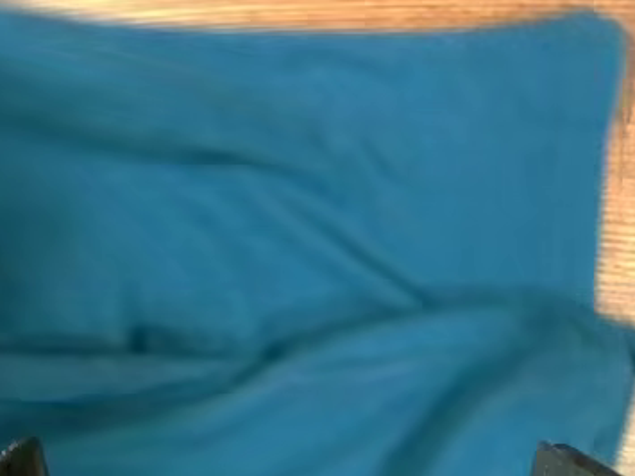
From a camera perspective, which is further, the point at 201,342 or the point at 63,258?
the point at 63,258

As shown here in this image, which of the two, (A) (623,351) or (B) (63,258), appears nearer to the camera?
(A) (623,351)

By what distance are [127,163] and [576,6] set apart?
237 mm

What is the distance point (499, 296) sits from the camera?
27.0 cm

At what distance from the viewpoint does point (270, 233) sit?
0.288m

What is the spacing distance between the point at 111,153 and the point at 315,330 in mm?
144

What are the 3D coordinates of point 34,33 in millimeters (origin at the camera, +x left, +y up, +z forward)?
(158, 114, 321)

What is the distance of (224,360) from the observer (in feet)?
0.913

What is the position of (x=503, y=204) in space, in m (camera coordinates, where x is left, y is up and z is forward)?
(-0.087, 0.015, 0.276)

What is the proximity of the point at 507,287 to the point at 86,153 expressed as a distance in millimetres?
226

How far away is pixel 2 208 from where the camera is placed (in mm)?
313

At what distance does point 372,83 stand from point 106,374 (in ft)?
0.652

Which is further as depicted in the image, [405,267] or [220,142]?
[220,142]

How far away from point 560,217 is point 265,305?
144mm

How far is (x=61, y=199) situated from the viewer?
1.011 feet

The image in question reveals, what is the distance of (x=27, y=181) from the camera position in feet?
1.025

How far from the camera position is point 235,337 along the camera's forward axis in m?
0.279

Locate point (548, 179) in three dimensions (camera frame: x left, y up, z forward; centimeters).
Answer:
(-10.8, 2.7, 27.4)

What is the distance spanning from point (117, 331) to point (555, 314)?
0.698ft

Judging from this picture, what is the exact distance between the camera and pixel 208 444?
279mm

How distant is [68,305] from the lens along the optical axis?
29.9 cm
